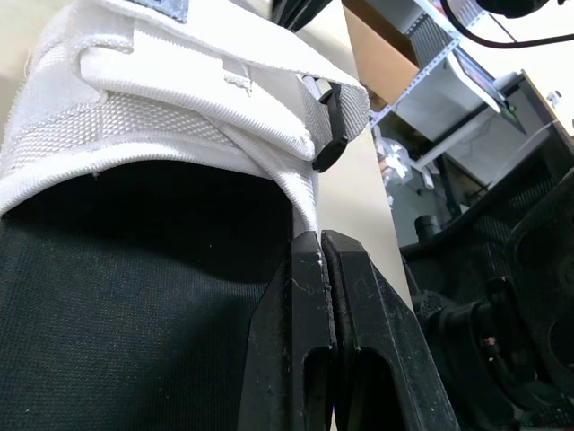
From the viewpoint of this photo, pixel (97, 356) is 3 inches away.
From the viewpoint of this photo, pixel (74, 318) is 3 inches away.
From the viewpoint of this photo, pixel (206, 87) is 3 inches away.
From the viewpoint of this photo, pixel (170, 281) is 4 inches away.
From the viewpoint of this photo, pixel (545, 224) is 8 inches away.
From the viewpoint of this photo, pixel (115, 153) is 3 inches away.
